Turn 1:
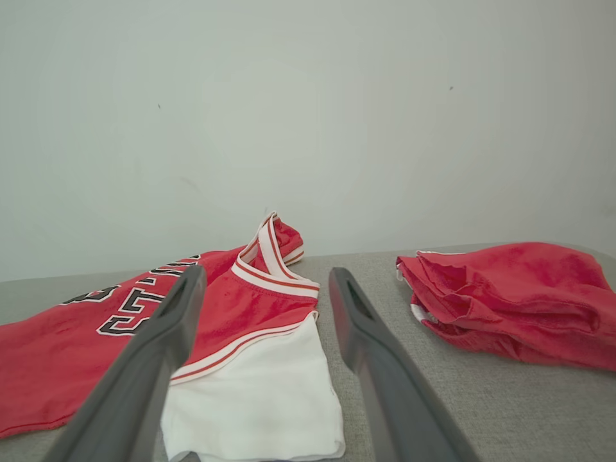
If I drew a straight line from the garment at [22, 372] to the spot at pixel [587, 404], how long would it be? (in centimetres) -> 42.3
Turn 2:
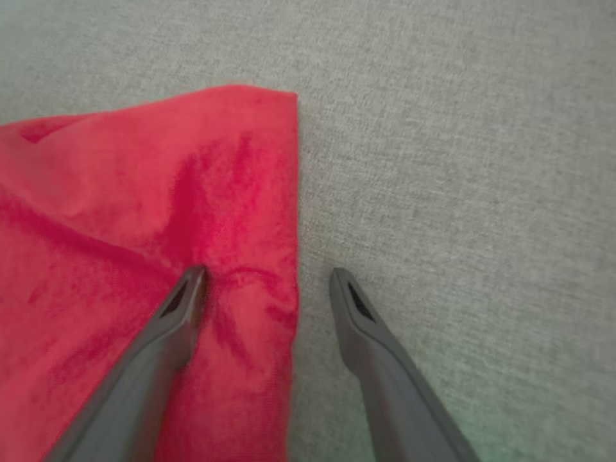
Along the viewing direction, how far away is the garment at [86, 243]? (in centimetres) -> 9.3
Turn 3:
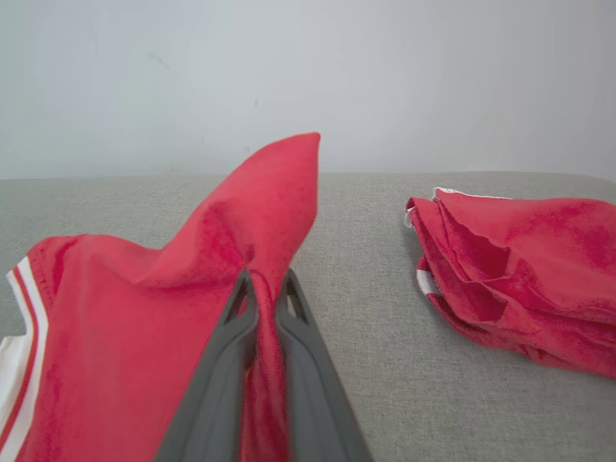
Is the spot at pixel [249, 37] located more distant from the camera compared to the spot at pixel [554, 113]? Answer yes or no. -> no
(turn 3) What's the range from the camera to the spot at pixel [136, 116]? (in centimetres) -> 59.7
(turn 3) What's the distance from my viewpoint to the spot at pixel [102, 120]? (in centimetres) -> 60.3
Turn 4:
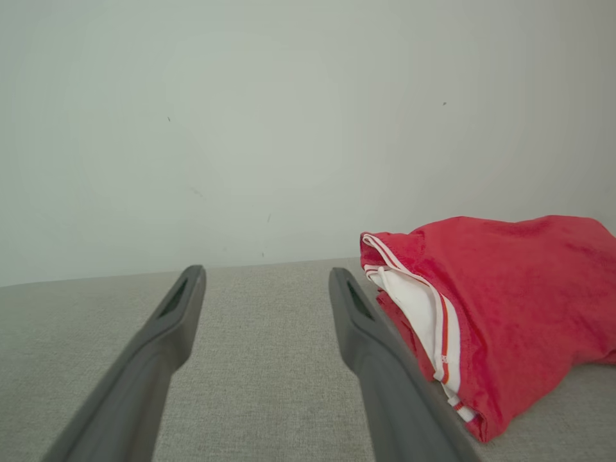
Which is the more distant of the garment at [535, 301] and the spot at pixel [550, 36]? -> spot at pixel [550, 36]
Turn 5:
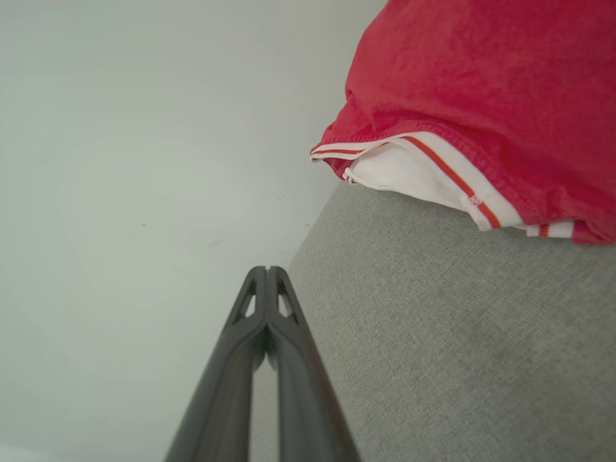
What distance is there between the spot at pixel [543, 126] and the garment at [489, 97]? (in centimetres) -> 2.6
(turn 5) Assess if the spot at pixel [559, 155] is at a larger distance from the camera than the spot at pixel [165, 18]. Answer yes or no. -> no
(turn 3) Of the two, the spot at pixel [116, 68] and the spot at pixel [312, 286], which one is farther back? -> spot at pixel [116, 68]
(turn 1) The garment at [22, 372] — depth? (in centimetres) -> 23.2
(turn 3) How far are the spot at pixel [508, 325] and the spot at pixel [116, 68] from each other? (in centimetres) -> 66.9
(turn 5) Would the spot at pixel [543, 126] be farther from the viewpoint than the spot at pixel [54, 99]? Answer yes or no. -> no
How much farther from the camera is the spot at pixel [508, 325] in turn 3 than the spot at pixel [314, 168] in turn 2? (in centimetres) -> 5.3
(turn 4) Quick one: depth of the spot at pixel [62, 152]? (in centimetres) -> 66.5
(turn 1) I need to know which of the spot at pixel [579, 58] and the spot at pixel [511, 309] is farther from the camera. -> spot at pixel [579, 58]
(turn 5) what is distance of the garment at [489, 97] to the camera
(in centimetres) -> 15.0
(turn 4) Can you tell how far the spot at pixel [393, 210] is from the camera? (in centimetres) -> 73.9
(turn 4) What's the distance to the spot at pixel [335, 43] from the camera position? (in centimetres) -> 59.4
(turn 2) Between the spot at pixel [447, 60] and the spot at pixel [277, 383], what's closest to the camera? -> spot at pixel [277, 383]
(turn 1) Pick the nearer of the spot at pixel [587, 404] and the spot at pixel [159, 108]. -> spot at pixel [587, 404]
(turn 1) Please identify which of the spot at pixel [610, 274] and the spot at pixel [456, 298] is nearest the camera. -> spot at pixel [456, 298]
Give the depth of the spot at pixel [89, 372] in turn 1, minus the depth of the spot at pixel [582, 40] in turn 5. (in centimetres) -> 11.1
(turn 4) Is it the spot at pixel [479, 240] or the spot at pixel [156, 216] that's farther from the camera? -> spot at pixel [156, 216]
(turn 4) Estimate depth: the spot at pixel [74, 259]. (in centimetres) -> 78.8
